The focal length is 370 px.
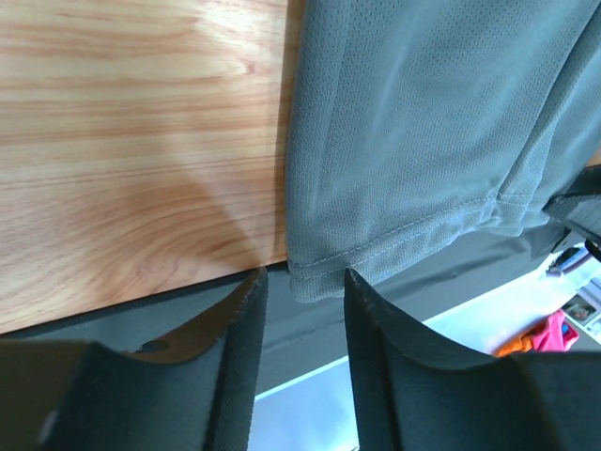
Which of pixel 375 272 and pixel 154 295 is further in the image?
pixel 375 272

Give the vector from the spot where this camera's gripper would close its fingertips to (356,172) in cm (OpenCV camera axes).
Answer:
(1.9, -4.1, -1.7)

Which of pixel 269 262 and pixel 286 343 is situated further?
pixel 286 343

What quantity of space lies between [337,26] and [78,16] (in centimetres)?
5.6

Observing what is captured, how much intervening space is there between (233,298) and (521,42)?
0.136 metres

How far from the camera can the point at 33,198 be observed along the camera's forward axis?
87mm

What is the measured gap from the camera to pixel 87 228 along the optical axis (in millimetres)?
99

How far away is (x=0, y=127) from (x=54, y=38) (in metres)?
0.022

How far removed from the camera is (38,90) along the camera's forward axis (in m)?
0.073

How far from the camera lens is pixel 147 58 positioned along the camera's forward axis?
0.079 m

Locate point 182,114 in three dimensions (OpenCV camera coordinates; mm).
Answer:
(-31, -28, 91)

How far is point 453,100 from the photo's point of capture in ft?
0.443

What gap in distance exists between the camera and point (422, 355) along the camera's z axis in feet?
0.218

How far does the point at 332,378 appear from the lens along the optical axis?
0.934 feet

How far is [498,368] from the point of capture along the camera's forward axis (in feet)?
0.120

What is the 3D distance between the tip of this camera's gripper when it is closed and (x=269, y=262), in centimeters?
1.6

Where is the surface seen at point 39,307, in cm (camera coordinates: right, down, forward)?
(-8.1, 2.4, 10.9)

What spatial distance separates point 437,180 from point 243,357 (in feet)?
0.372

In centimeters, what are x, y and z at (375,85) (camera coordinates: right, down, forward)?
(2.1, -4.3, 11.0)

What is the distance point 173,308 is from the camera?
5.43 inches

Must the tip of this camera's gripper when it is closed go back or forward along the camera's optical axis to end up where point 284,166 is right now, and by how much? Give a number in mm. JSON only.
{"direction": "back", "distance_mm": 29}

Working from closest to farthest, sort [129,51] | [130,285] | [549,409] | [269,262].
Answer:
[549,409] < [129,51] < [130,285] < [269,262]

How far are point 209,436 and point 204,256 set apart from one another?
71mm

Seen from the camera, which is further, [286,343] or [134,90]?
[286,343]

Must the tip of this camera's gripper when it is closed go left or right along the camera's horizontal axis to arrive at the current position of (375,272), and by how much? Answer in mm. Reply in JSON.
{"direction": "right", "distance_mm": 33}

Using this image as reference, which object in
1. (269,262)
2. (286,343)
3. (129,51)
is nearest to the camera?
(129,51)

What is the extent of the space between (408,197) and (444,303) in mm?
174
